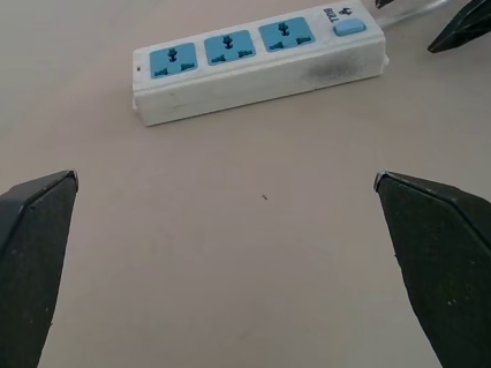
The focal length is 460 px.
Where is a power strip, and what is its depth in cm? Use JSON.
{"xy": [309, 50], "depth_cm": 30.2}
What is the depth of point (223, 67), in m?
0.311
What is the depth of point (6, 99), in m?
0.393
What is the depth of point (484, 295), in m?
0.067
